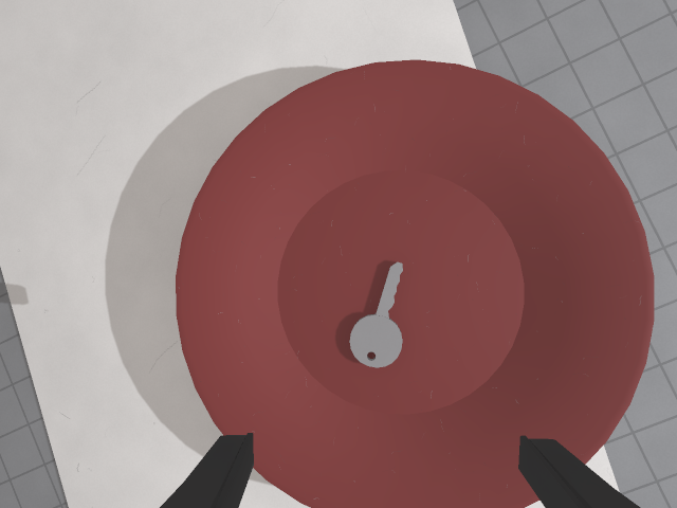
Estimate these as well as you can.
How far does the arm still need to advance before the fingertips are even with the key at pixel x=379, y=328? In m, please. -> About 0.084 meters, forward only.
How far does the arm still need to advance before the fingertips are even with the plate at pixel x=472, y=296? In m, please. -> About 0.084 meters, forward only.
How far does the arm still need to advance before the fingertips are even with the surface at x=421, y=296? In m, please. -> About 0.087 meters, forward only.
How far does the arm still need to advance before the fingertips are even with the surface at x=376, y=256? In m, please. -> About 0.091 meters, forward only.
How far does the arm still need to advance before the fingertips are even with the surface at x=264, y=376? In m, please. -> About 0.084 meters, forward only.
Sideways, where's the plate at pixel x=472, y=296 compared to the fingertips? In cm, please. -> 4.8 centimeters right, approximately.
